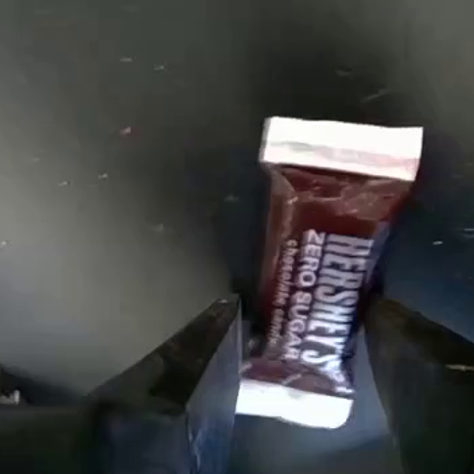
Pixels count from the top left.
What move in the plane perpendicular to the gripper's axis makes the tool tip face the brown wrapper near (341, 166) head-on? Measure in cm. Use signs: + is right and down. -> (0.3, -3.9)
